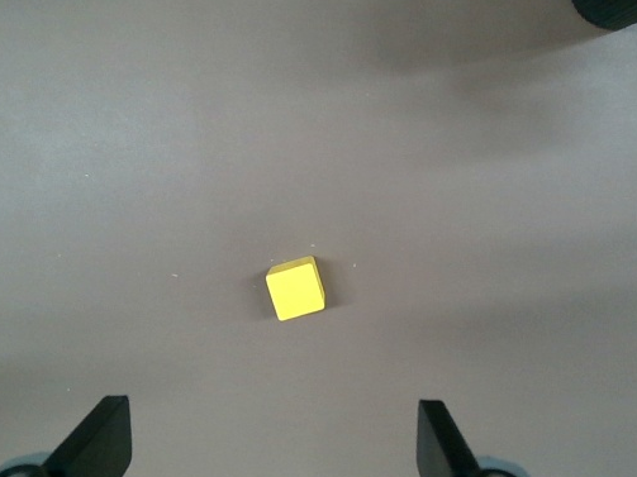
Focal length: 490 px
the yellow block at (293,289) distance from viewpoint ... 48.8 centimeters.
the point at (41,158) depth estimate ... 52.4 centimeters.
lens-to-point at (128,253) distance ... 53.8 centimeters.
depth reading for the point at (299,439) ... 56.6 centimeters.
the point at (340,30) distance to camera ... 50.0 centimeters.
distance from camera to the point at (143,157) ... 52.2 centimeters.
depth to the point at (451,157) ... 51.7 centimeters.
